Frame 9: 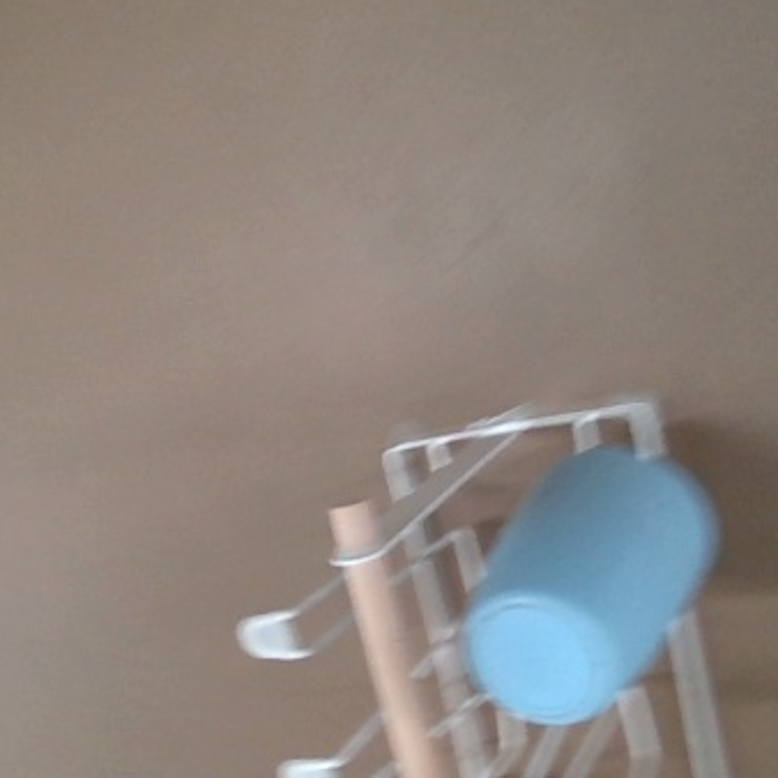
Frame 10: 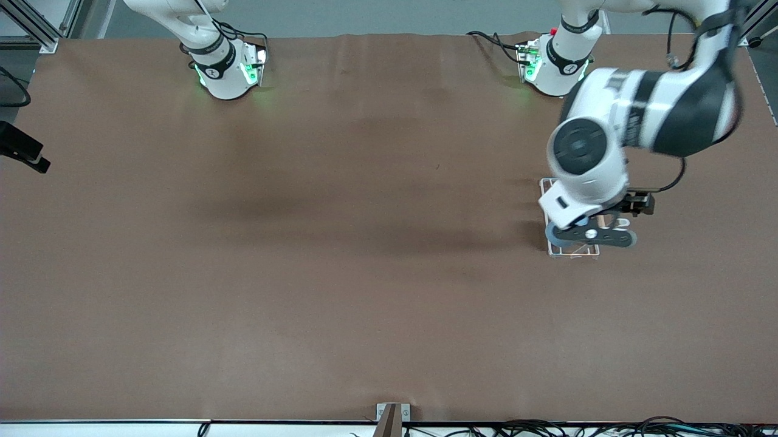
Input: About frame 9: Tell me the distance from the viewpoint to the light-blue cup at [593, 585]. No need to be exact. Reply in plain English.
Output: Close to 287mm.
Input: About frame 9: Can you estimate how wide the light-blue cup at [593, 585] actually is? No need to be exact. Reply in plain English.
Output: About 69mm, judging by the image.
